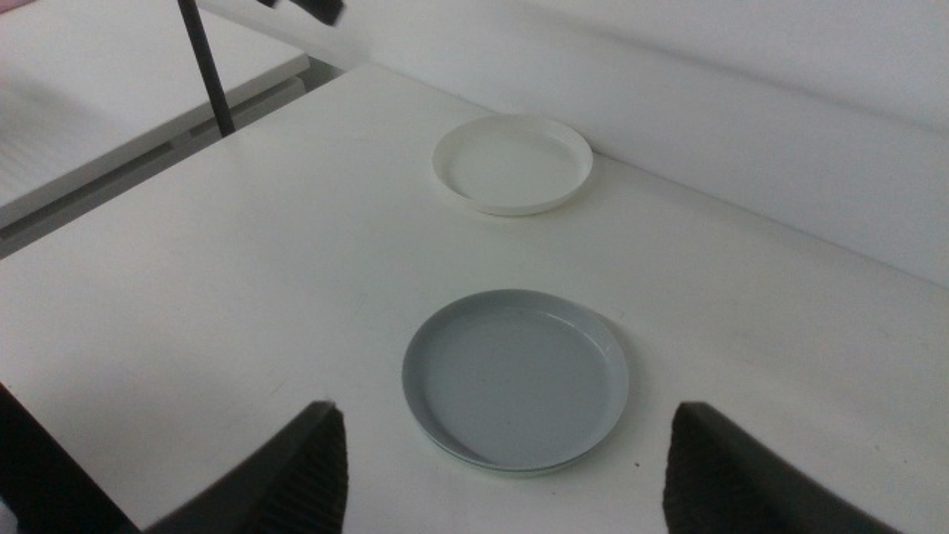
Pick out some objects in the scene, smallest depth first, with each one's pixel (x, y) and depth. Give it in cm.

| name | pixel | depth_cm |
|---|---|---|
| gray plate | [512, 380] | 55.9 |
| white plate | [494, 165] | 76.9 |

